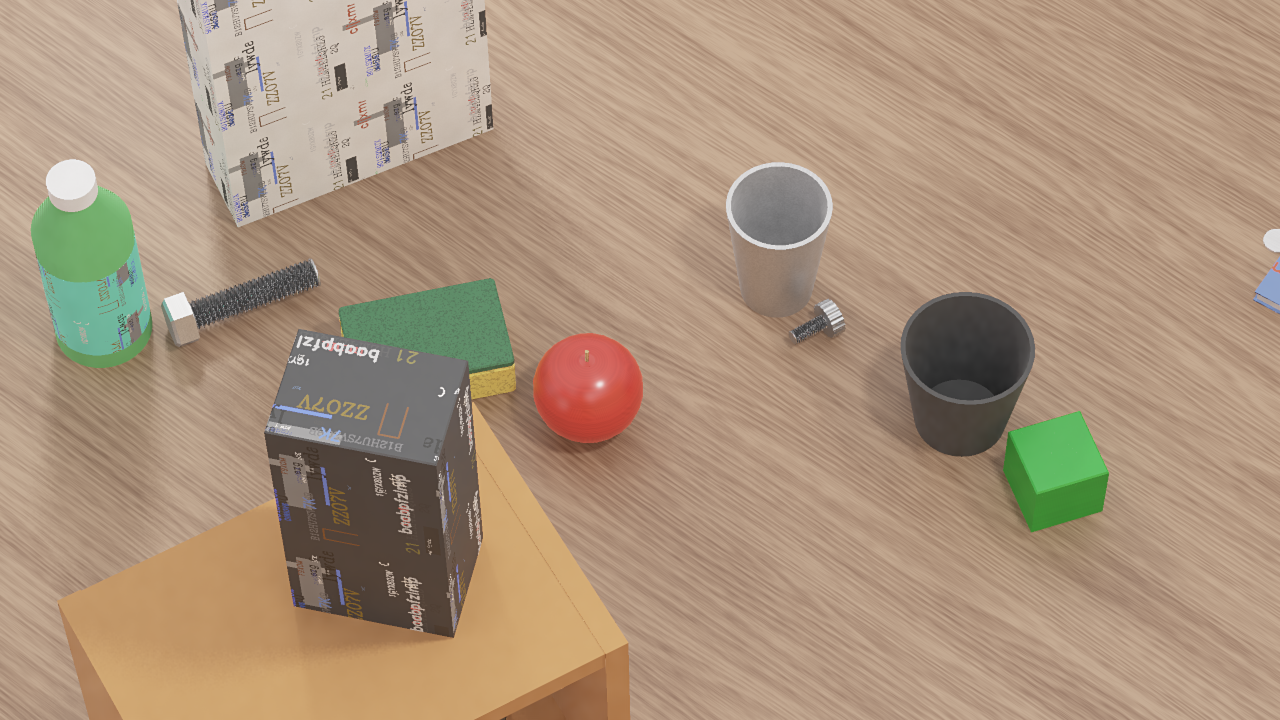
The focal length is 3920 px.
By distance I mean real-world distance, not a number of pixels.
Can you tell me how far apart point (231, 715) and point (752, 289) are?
2.000ft

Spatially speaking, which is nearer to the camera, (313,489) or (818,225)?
(313,489)

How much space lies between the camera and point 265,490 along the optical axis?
245.3 cm

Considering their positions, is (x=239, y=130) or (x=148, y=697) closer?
(x=148, y=697)

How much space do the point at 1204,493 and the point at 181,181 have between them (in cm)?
69.9

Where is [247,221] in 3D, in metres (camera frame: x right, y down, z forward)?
(-0.257, -0.091, 2.561)

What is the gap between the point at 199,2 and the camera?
7.761 feet

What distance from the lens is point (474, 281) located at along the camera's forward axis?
2493 millimetres

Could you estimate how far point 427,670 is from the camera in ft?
6.62

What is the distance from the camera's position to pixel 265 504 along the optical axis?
6.804 feet

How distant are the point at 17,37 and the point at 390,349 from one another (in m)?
0.82

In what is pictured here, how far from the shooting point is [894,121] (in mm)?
2604

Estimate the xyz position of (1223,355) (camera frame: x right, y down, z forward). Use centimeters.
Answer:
(37.3, -0.3, 250.1)

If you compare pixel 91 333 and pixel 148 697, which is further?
pixel 91 333

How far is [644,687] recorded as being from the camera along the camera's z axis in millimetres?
2375

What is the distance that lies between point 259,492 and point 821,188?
40.1 cm

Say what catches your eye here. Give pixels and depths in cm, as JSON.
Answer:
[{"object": "cup", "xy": [965, 369], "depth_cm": 248.0}, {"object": "box", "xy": [376, 481], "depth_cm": 191.0}]

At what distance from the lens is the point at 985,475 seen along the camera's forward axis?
2.45 metres
